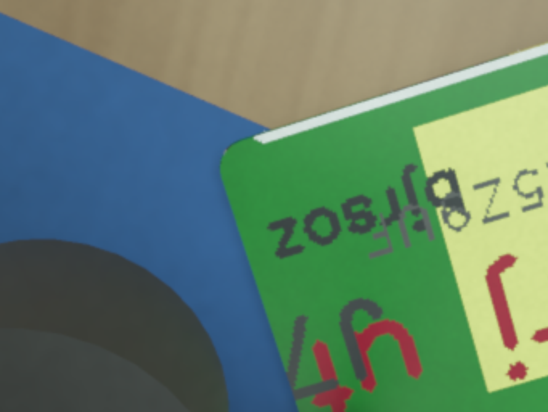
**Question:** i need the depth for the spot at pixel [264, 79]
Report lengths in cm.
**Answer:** 13.6

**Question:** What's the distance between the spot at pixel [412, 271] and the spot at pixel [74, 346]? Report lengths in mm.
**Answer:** 44

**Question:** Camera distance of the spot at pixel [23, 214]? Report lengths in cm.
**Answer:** 13.9

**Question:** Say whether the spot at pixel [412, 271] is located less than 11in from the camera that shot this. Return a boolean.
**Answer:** true

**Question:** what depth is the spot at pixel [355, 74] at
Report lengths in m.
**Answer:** 0.137

